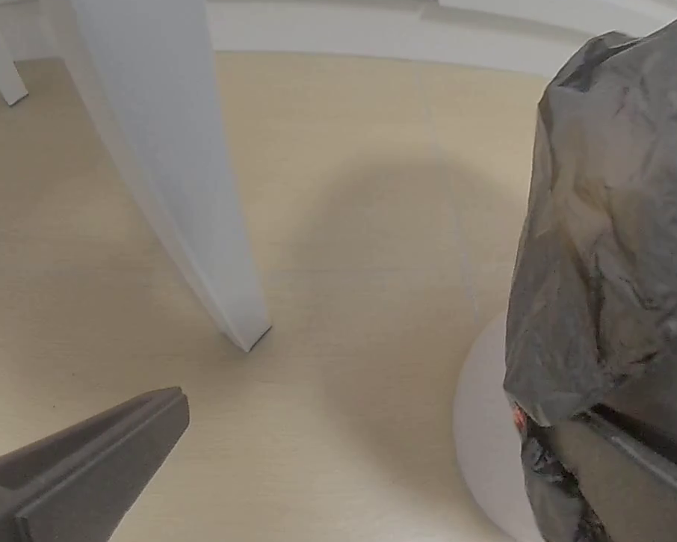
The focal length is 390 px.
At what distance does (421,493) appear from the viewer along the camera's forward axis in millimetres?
231

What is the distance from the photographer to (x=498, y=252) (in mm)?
306

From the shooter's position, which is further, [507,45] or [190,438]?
[507,45]

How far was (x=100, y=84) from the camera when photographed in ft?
0.194

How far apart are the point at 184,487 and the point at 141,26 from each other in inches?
9.81

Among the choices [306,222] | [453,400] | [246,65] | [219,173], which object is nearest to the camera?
[219,173]

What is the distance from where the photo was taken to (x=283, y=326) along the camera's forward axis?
0.267m

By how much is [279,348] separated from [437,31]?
35.0 centimetres

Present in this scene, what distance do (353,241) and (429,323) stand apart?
8.4 cm

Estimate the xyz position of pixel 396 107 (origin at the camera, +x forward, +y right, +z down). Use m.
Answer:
(0.360, 0.057, -0.162)

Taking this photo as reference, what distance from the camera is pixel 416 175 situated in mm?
329

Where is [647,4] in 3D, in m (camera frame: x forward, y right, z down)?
(0.292, 0.353, -0.289)

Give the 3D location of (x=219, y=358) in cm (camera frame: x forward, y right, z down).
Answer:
(25.4, -7.9, 5.9)

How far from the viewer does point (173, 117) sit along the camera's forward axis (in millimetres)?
78

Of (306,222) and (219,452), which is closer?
(219,452)

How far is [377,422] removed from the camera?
0.812 ft

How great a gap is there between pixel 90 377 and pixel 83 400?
1.6 centimetres

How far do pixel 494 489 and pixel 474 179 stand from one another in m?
0.251

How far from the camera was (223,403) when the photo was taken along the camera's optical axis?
243 millimetres

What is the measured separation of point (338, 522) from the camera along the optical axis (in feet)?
0.725

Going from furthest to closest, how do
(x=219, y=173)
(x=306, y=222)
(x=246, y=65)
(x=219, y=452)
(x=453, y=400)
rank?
(x=246, y=65) → (x=306, y=222) → (x=453, y=400) → (x=219, y=452) → (x=219, y=173)

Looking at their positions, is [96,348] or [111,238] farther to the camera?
[111,238]

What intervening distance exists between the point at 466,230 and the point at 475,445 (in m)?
0.167
